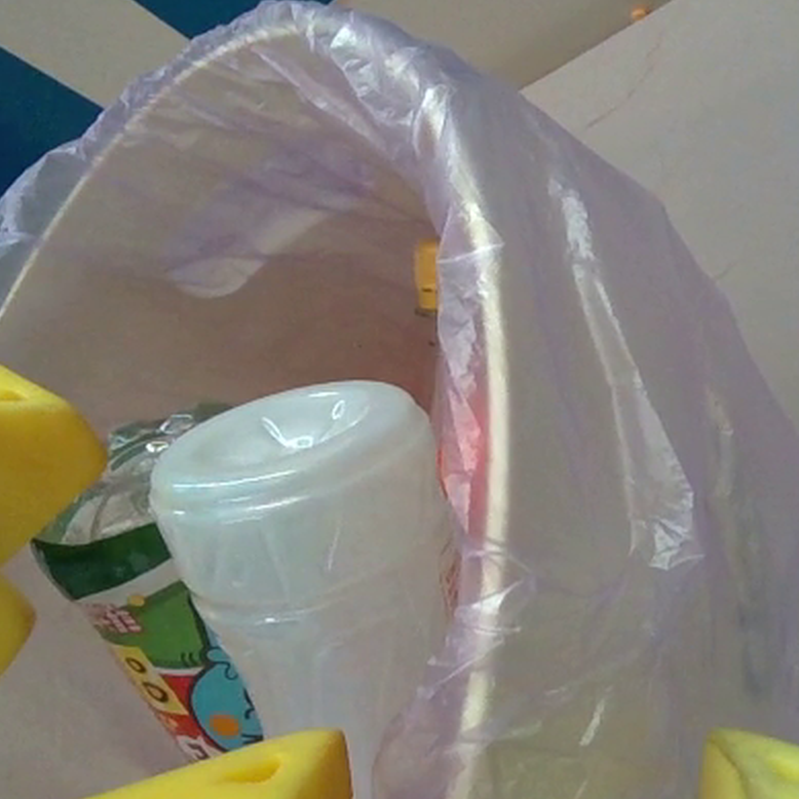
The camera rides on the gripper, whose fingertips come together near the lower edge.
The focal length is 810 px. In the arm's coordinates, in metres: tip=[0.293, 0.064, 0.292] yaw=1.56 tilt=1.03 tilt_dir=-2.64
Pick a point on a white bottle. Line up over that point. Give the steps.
White bottle: pixel (300, 512)
Going straight down, the gripper lands at: (525, 769)
Gap right in the image: about -0.048 m
Gap up in the image: about 0.042 m
Image right, in the arm's axes = (cos(yaw), sin(yaw)) = (cos(1.56), sin(1.56)) = (0.011, 1.000)
Image up, in the arm's axes = (-sin(yaw), cos(yaw)) = (-1.000, 0.011)
Move = gap right * image right + gap up * image up = -0.048 * (0.011, 1.000) + 0.042 * (-1.000, 0.011) = (-0.043, -0.048) m
Target = tip + move = (0.293, 0.064) + (-0.043, -0.048) = (0.250, 0.016) m
Distance to move = sqrt((-0.043)^2 + (-0.048)^2) = 0.064 m
Lined up before the move (within 0.02 m)? 0.064 >= 0.02, so no
